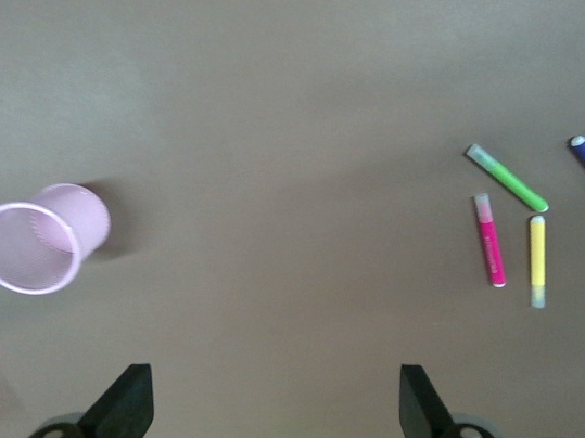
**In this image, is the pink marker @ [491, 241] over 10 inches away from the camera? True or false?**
True

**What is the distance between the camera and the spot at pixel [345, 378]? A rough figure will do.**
Roughly 23 inches from the viewpoint.

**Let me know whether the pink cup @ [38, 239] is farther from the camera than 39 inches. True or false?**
False

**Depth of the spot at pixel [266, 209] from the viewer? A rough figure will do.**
Roughly 20 inches from the viewpoint.

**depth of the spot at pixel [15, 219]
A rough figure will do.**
Maybe 17 inches.

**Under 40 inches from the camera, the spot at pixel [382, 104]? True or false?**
True

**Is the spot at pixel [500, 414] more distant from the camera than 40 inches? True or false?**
False

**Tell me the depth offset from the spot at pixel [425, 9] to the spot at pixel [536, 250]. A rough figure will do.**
Just about 3 inches.

